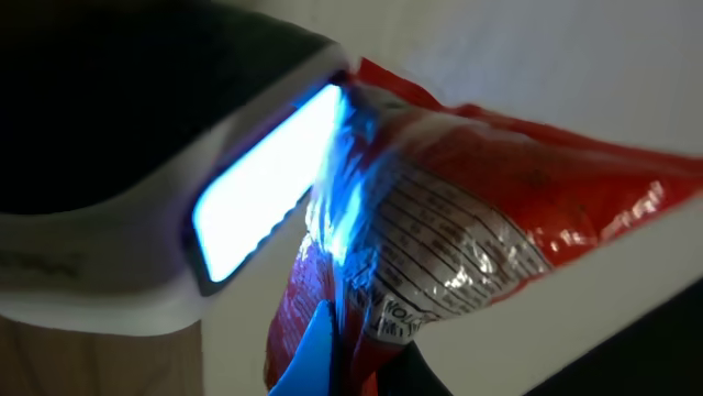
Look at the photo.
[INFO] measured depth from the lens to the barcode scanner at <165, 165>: 0.081 meters
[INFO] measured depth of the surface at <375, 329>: 0.066 meters
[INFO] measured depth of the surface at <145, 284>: 0.093 meters
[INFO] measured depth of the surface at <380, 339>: 0.066 meters
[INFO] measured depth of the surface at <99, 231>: 0.080 meters
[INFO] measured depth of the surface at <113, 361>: 0.219 meters
